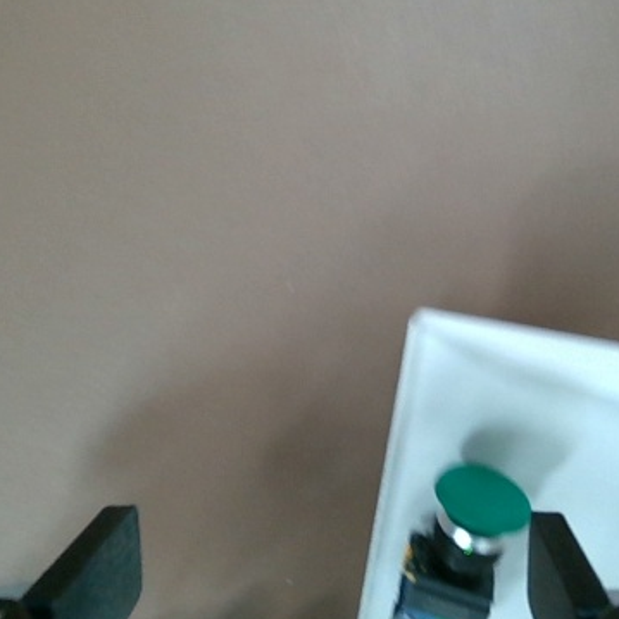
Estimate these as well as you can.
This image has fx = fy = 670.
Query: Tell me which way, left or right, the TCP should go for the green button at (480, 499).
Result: Right.
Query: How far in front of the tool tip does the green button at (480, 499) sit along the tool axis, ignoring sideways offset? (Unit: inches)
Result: 2.2 inches.
